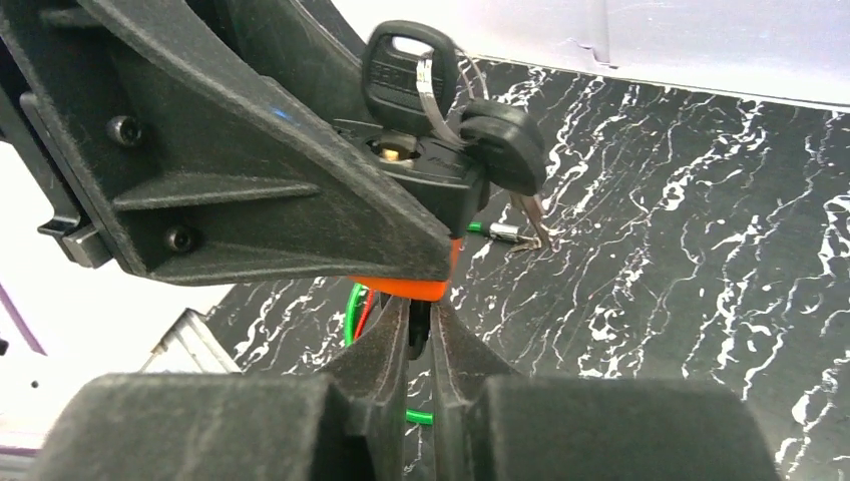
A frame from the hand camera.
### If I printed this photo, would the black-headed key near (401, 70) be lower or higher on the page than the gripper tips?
Higher.

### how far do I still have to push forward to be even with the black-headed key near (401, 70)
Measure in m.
Approximately 0.008 m.

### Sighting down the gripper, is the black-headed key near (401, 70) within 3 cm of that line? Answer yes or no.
no

